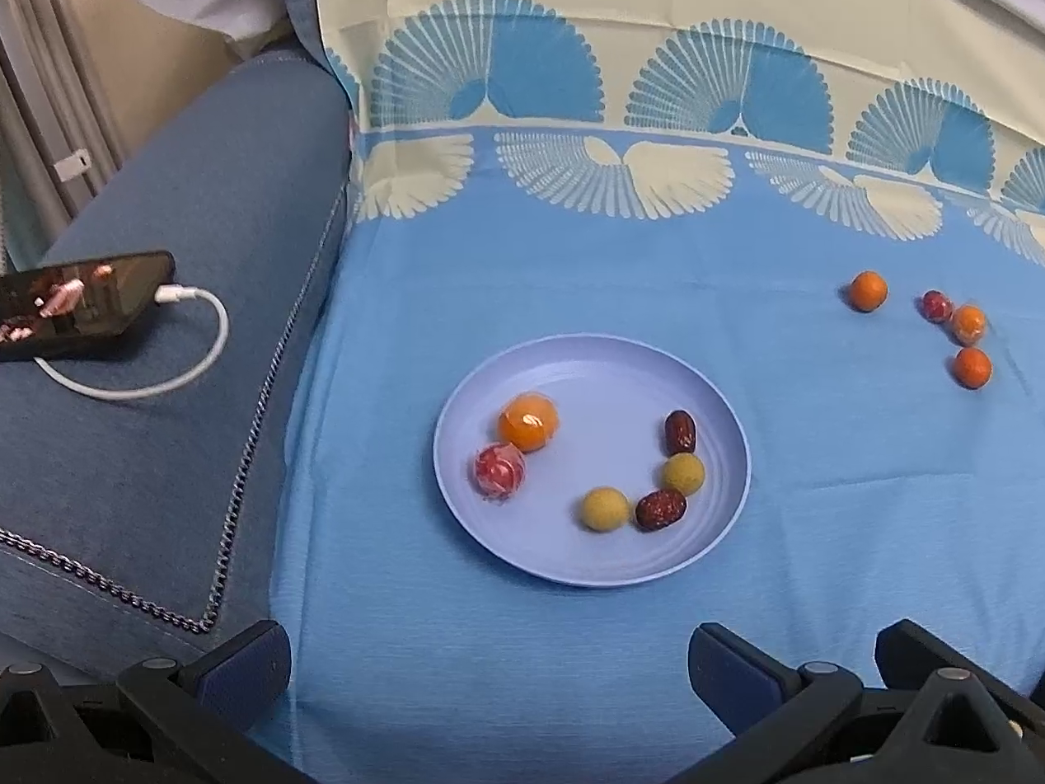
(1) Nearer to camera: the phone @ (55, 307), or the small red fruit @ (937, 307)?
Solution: phone
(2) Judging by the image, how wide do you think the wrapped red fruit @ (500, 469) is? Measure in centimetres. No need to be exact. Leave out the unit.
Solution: 3
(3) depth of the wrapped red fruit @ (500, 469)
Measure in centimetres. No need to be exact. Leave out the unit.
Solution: 37
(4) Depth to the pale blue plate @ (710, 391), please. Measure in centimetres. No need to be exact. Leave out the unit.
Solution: 40
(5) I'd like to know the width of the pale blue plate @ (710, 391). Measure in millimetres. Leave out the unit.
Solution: 199
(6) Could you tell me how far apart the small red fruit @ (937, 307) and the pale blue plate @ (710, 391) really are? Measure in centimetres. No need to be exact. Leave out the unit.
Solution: 30
